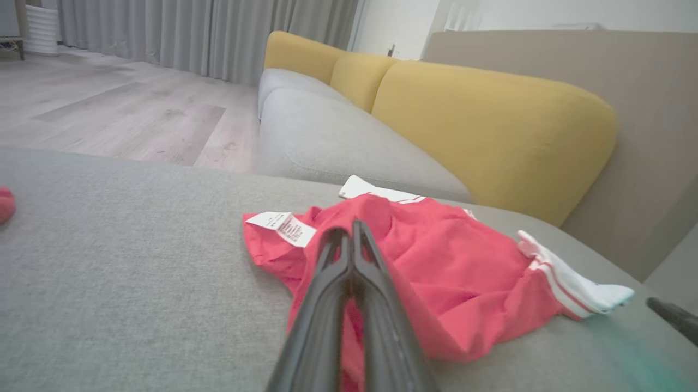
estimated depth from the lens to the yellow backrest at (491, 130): 784 mm
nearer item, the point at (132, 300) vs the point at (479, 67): the point at (132, 300)
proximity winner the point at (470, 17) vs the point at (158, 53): the point at (470, 17)
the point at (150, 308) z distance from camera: 164 mm
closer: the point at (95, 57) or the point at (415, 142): the point at (415, 142)
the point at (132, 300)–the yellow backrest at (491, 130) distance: 883 mm
